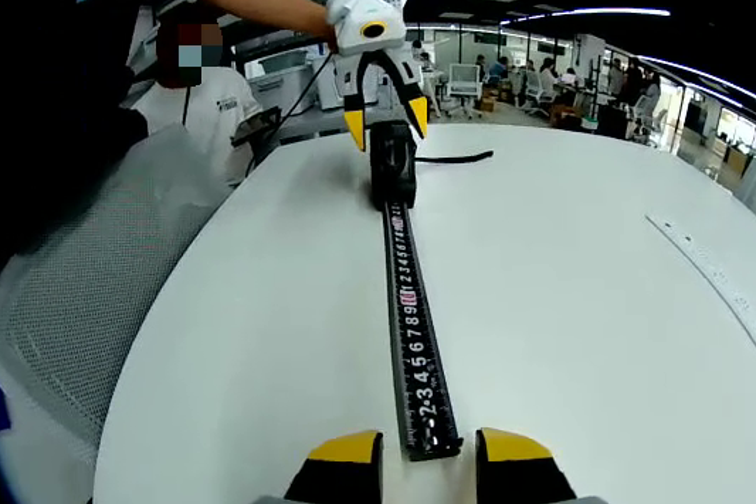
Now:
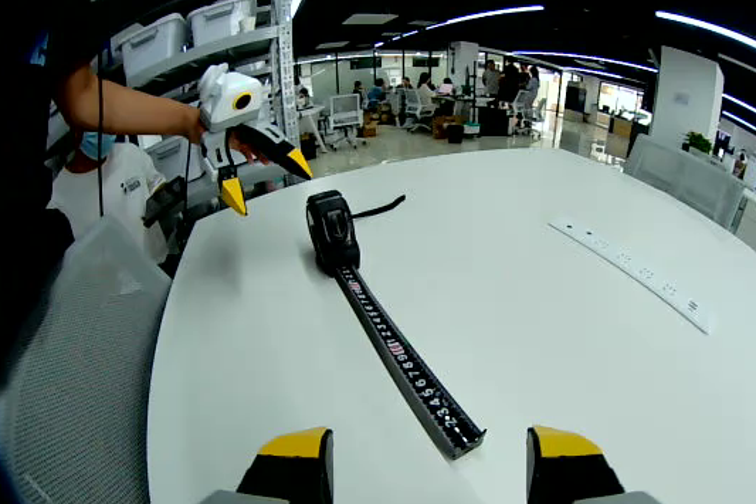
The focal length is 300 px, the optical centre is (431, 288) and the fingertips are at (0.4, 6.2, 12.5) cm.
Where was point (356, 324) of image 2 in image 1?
[382, 263]
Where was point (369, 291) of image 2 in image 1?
[410, 232]
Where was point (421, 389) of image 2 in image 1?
[413, 355]
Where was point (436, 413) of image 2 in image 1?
[414, 392]
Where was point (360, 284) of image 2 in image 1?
[404, 222]
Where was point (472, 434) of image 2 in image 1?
[446, 438]
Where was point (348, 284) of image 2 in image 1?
[390, 219]
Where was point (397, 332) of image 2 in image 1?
[419, 281]
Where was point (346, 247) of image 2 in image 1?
[401, 181]
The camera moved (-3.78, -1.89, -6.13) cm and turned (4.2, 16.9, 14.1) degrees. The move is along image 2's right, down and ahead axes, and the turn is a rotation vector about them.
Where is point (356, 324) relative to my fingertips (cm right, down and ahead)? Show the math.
Same point in image 1: (382, 263)
Lens distortion: small
With the camera's turn undone = (382, 263) rotated by (-4.2, -16.9, -14.1) degrees = (282, 309)
Disparity in x = 282 − 356 = -74 px
Pixels from centre = 282 − 431 = -149 px
Depth = (focal length × move right − pixels from centre × move ahead) / disparity = (300 × (-3.78) − (-149) × (-6.13)) / (-74) = (-1134 − 913.37) / (-74) = -2047.37 / (-74) = 27.7 cm
Right of the camera ≈ -7.1 cm
Down from the camera ≈ 3.3 cm
From the fingertips = (right, down, depth) − fingertips = (-7.1, 3.3, 27.7) − (0.4, 6.2, 12.5) = (-7.5, -2.9, 15.2) cm
Between the fingers? no
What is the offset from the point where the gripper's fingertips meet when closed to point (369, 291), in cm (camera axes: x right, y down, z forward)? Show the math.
Same point in image 1: (410, 232)
Lens distortion: small
With the camera's turn undone = (410, 232) rotated by (-4.2, -16.9, -14.1) degrees = (306, 270)
Disparity in x = 306 − 369 = -63 px
Pixels from centre = 306 − 431 = -125 px
Depth = (focal length × move right − pixels from centre × move ahead) / disparity = (300 × (-3.78) − (-125) × (-6.13)) / (-63) = (-1134 − 766.25) / (-63) = -1900.25 / (-63) = 30.2 cm
Right of the camera = (x − centre x) × depth / focal length = (369 − 431) × 30.2 / 300 = -6.2 cm
Down from the camera = (y − centre y) × depth / focal length = (291 − 288) × 30.2 / 300 = 0.3 cm
From the fingertips = (right, down, depth) − fingertips = (-6.2, 0.3, 30.2) − (0.4, 6.2, 12.5) = (-6.6, -5.9, 17.7) cm
Between the fingers? no
